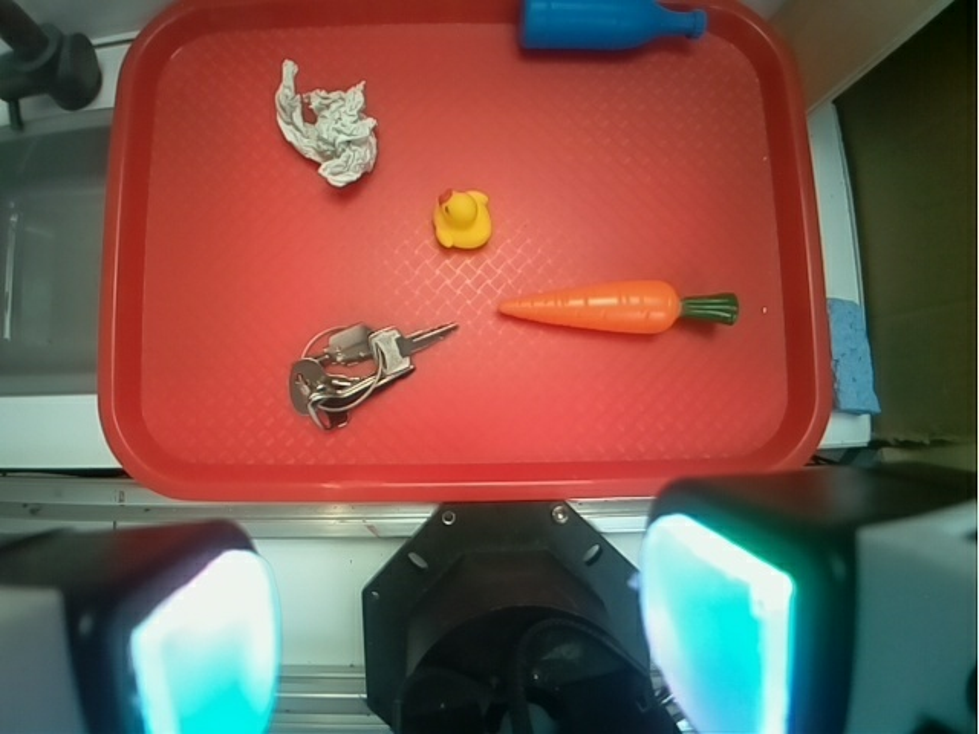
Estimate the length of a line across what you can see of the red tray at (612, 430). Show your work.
True span: about 40.4 cm
Edges: (104, 250), (819, 250)
Span in pixels = 819 - 104 = 715 px
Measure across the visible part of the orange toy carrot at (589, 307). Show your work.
True span: about 12.8 cm
Edges: (499, 307), (739, 307)
Span in pixels = 739 - 499 = 240 px
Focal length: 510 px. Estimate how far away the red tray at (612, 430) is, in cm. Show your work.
Distance = focal length * true span / span in pixels = 510 * 40.4 / 715 = 28.8 cm
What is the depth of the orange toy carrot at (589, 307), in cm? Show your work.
Distance = focal length * true span / span in pixels = 510 * 12.8 / 240 = 27.2 cm
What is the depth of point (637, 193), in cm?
29.2
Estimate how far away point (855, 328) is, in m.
0.290
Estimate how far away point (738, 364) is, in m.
0.288
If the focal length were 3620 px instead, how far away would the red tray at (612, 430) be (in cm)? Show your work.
Distance = focal length * true span / span in pixels = 3620 * 40.4 / 715 = 204.5 cm
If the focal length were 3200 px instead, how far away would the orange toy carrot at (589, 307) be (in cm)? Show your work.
Distance = focal length * true span / span in pixels = 3200 * 12.8 / 240 = 170.7 cm
